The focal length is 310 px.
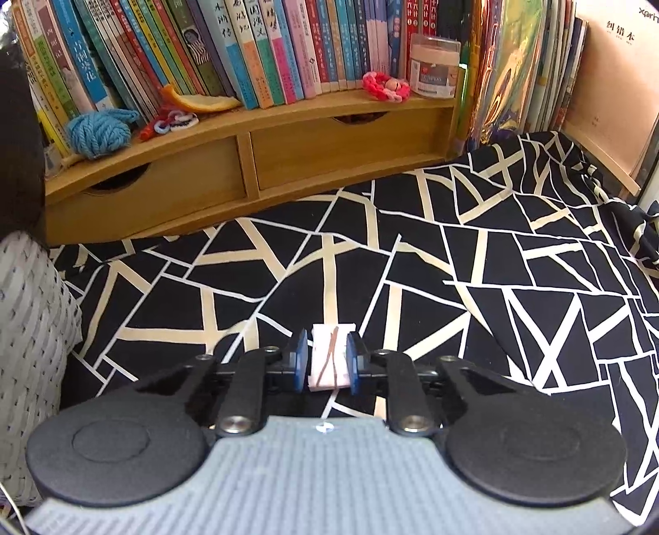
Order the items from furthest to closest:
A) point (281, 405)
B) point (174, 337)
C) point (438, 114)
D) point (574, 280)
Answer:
point (438, 114), point (574, 280), point (174, 337), point (281, 405)

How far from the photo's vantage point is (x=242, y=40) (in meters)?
0.190

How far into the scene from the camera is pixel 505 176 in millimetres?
296

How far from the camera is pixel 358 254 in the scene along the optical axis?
232 millimetres

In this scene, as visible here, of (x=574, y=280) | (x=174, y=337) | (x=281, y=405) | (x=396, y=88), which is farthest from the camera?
(x=396, y=88)

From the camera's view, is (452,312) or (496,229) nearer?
(452,312)

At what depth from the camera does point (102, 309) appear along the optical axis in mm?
195

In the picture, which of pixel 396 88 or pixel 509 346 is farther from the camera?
pixel 396 88

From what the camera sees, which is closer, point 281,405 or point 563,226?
point 281,405

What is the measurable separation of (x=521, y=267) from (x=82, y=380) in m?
0.353

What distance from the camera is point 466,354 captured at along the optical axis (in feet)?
0.572

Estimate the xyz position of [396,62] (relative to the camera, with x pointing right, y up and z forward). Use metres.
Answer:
(0.076, 0.222, 0.278)

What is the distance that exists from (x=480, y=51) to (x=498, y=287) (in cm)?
25.0

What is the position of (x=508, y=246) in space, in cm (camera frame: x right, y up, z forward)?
(16.2, 1.6, 23.9)

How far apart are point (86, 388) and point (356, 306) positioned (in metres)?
0.203

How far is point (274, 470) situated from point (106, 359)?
0.193 meters

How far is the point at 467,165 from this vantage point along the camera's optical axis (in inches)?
11.45

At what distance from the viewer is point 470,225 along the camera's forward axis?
258 mm

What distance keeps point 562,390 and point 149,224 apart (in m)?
0.359

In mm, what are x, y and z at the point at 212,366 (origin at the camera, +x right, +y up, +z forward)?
(-35, -31, 86)

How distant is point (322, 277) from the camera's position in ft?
0.710

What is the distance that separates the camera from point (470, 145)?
308 millimetres

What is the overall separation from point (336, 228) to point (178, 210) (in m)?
0.145
